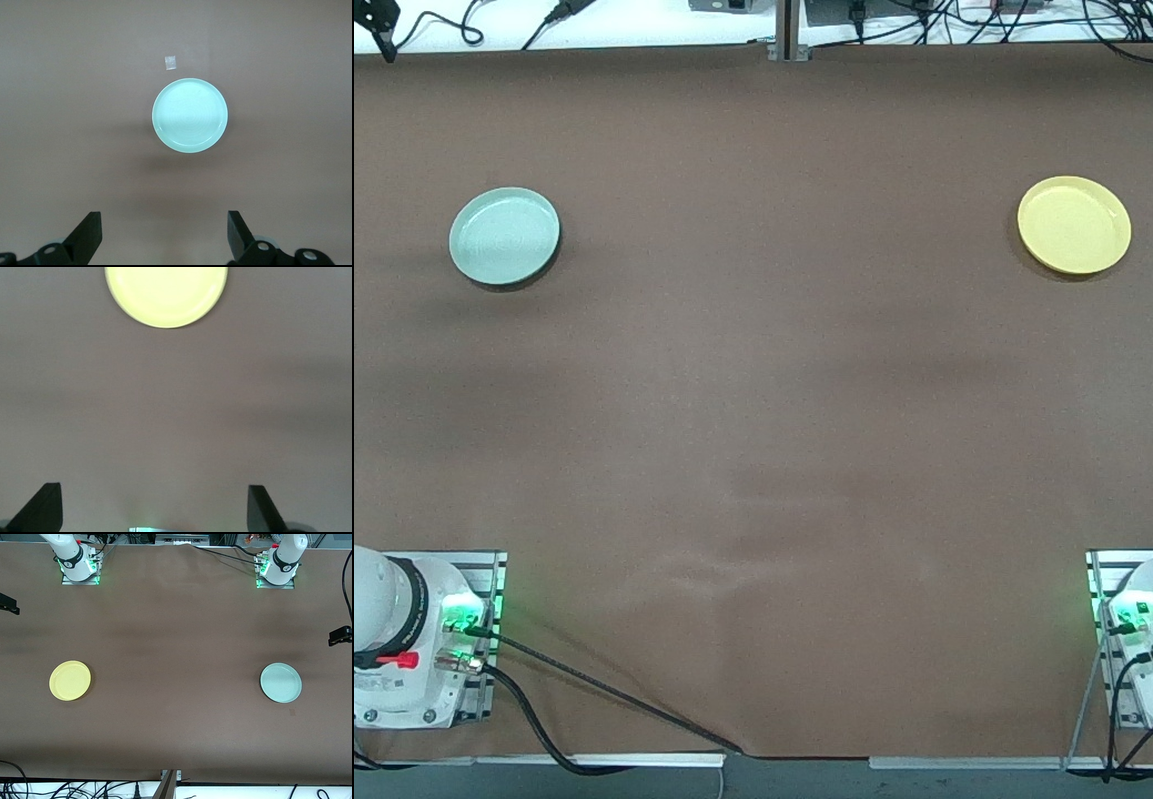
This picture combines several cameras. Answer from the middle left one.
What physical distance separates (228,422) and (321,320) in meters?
0.230

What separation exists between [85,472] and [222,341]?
14.58 inches

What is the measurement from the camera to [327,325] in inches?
19.48

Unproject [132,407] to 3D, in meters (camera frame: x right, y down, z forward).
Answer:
(-0.078, 0.013, 0.575)

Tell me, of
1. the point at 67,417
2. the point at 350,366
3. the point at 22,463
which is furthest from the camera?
the point at 22,463

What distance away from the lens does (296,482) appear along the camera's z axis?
0.607 m

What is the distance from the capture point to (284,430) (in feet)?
1.868

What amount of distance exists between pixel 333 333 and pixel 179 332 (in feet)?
0.819

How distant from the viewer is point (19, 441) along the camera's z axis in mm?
622

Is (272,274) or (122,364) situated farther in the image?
(122,364)

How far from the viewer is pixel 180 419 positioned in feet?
1.892

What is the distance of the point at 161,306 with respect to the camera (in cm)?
50.2

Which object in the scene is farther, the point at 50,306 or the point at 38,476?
the point at 38,476

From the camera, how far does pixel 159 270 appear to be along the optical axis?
48.1 centimetres

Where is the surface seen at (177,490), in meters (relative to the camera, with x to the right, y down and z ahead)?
(0.003, 0.177, 0.635)

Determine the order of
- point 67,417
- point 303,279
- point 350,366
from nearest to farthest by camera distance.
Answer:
point 303,279, point 350,366, point 67,417

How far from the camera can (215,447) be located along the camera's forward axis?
593 millimetres

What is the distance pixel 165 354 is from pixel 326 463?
357 mm

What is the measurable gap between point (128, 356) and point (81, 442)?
0.198 m

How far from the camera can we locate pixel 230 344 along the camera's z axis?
1.701ft

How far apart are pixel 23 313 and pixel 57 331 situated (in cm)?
6.4

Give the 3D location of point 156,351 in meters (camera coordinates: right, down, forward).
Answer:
(-0.033, -0.082, 0.533)

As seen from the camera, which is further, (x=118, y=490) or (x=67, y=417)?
(x=118, y=490)
